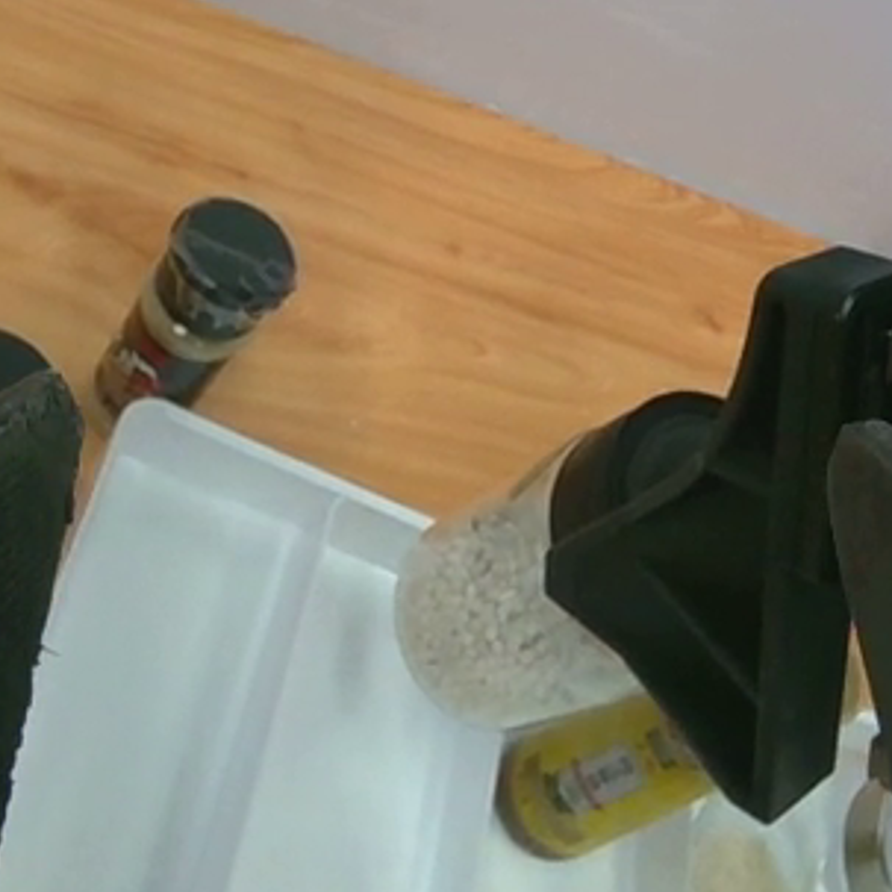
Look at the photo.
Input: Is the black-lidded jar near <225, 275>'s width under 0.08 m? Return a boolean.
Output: true
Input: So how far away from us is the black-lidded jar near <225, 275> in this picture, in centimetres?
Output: about 38.6 cm
